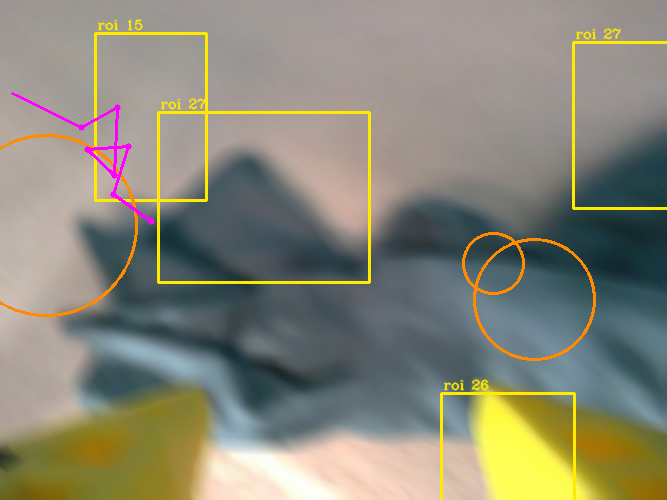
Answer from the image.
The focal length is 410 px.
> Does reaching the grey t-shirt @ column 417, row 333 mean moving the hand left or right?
right
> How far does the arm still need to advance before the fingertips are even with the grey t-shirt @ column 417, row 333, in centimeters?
11
